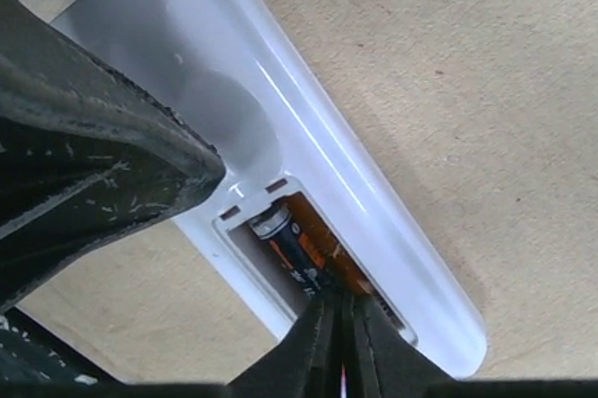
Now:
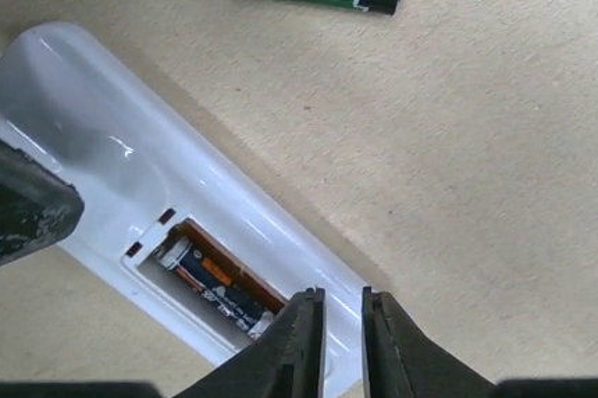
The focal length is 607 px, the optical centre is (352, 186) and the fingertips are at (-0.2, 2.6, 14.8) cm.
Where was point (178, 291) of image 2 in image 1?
[266, 264]
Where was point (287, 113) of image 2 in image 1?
[414, 77]
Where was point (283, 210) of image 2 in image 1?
[390, 188]
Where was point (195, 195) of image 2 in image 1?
[310, 163]
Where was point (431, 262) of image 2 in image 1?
[556, 259]
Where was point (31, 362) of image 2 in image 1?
[107, 319]
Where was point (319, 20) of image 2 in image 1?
out of view
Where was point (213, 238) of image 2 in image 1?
[319, 217]
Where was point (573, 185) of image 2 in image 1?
out of view
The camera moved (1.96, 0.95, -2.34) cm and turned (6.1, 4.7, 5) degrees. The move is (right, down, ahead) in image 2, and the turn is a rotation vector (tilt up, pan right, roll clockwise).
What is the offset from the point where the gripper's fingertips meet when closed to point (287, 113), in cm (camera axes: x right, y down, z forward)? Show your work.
Match in image 1: (414, 77)
Lens distortion: small
With the camera's turn undone = (414, 77) rotated by (-6.1, -4.7, -5) degrees = (357, 140)
Shift in x = 357 - 287 = 70 px
Pixels from centre = 357 - 352 = 5 px
Depth = (focal length * move right - pixels from centre * move ahead) / shift = (607 * 1.96 - 5 * (-2.34)) / 70 = (1189.72 - (-11.7)) / 70 = 1201.42 / 70 = 17.2 cm
Right of the camera = (x - centre x) * depth / focal length = (287 - 352) * 17.2 / 607 = -1.8 cm
Down from the camera = (y - centre y) * depth / focal length = (113 - 186) * 17.2 / 607 = -2.1 cm
Offset = (right, down, depth) - fingertips = (-1.8, -2.1, 17.2) - (-0.2, 2.6, 14.8) = (-1.6, -4.7, 2.4) cm
Between the fingers? no
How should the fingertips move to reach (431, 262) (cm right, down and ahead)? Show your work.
Match in image 1: (556, 259)
Lens distortion: small
With the camera's turn undone = (556, 259) rotated by (-6.1, -4.7, -5) degrees = (513, 307)
Shift in x = 513 - 431 = 82 px
Pixels from centre = 513 - 352 = 161 px
Depth = (focal length * move right - pixels from centre * move ahead) / shift = (607 * 1.96 - 161 * (-2.34)) / 82 = (1189.72 - (-376.74)) / 82 = 1566.46 / 82 = 19.1 cm
Right of the camera = (x - centre x) * depth / focal length = (431 - 352) * 19.1 / 607 = 2.5 cm
Down from the camera = (y - centre y) * depth / focal length = (262 - 186) * 19.1 / 607 = 2.4 cm
Offset = (right, down, depth) - fingertips = (2.5, 2.4, 19.1) - (-0.2, 2.6, 14.8) = (2.7, -0.2, 4.3) cm
Between the fingers? no
